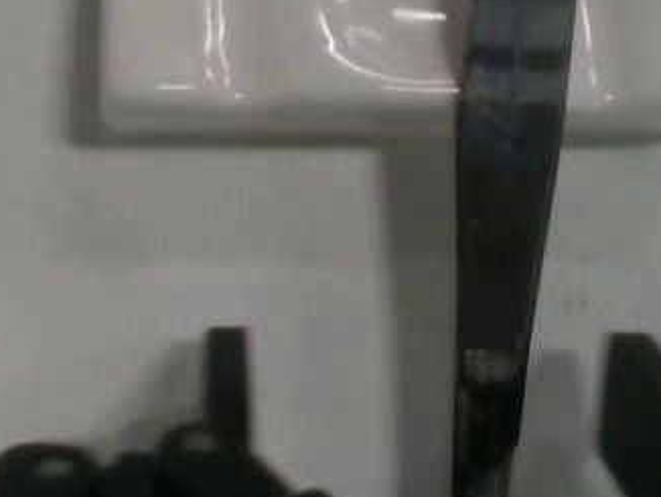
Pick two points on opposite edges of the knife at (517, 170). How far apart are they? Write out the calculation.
True size ≈ 1.5 cm
Opposite edges: (457, 164), (556, 174)
Size in pixels = √((556 - 457)² + (174 - 164)²) = 100 px
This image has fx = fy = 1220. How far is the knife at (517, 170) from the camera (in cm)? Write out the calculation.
Depth = focal length · true size / size in pixels = 1220 · 1.5 / 100 = 18.3 cm
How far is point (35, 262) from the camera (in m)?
0.196
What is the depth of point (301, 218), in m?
0.200
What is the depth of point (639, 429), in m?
0.160
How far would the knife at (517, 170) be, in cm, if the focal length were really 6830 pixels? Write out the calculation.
Depth = focal length · true size / size in pixels = 6830 · 1.5 / 100 = 102.5 cm
